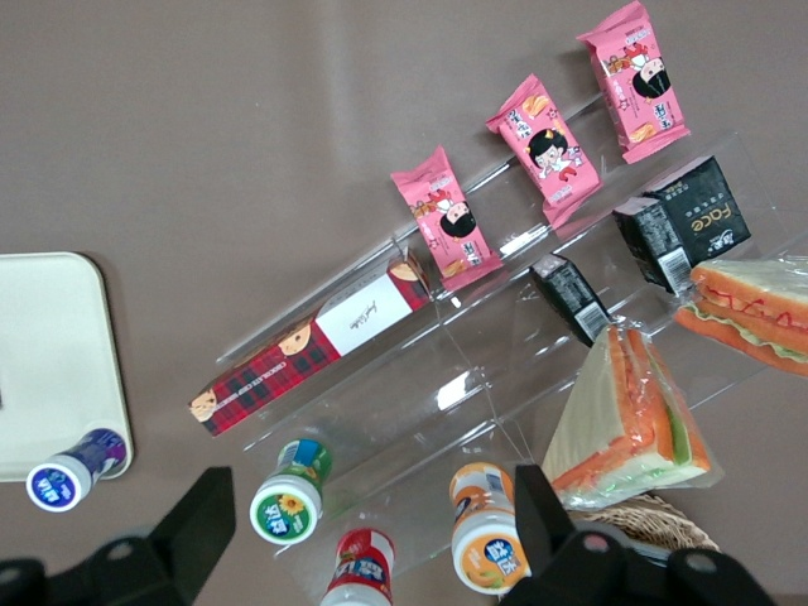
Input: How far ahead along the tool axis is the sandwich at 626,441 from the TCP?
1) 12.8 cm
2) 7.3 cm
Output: 1
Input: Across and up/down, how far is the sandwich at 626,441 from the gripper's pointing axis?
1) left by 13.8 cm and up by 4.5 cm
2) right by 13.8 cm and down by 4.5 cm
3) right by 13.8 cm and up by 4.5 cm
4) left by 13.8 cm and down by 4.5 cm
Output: 2
